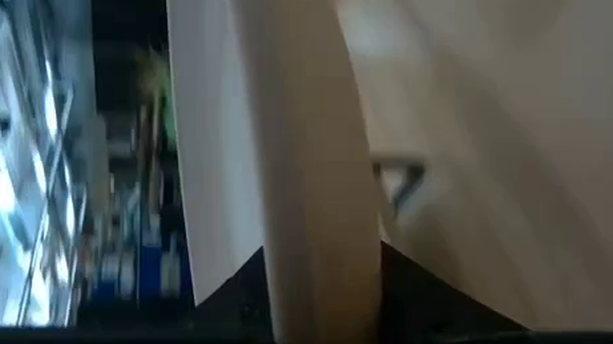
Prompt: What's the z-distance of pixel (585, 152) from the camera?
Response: approx. 17.9 cm

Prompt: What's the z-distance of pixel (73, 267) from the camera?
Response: approx. 479.3 cm

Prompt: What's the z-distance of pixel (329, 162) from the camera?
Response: approx. 6.8 cm

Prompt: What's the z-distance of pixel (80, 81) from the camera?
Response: approx. 406.8 cm

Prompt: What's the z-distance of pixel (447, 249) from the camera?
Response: approx. 25.8 cm

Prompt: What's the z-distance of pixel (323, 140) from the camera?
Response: approx. 6.8 cm

